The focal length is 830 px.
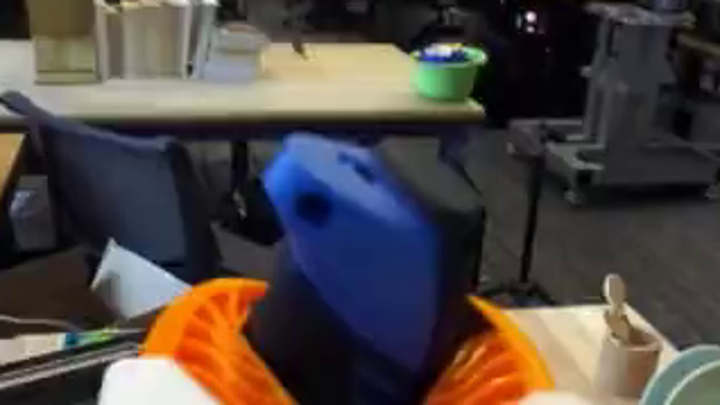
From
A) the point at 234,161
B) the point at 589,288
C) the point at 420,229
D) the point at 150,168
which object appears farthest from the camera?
the point at 234,161

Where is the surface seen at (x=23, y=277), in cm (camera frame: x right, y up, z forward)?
(-44.8, -10.0, 109.3)

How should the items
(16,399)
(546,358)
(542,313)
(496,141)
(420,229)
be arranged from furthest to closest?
(496,141), (542,313), (546,358), (16,399), (420,229)

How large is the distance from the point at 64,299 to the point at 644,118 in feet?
12.449

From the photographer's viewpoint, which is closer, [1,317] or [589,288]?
[1,317]

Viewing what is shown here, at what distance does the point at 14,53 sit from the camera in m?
2.687

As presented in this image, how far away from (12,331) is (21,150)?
0.921 metres

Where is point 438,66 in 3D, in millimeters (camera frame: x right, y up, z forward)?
(232, 404, 2495)

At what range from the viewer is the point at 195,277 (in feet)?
4.691

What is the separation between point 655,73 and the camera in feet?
14.067

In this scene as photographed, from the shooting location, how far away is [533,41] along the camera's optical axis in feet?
16.303

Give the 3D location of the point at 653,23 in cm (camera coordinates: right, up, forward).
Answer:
(145.5, 88.7, 418.5)

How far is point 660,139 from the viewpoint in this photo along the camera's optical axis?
179.58 inches

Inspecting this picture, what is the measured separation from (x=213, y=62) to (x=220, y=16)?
10.73 inches

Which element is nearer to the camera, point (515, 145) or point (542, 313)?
point (542, 313)

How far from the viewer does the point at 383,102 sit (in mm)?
2426

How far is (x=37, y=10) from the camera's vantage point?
2364 millimetres

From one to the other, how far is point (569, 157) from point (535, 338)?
3.431 meters

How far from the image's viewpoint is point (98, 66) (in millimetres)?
2458

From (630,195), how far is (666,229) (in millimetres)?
452

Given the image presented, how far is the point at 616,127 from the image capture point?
14.330ft

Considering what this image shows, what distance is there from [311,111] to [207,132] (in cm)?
29.2

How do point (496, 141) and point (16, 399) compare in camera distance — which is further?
point (496, 141)
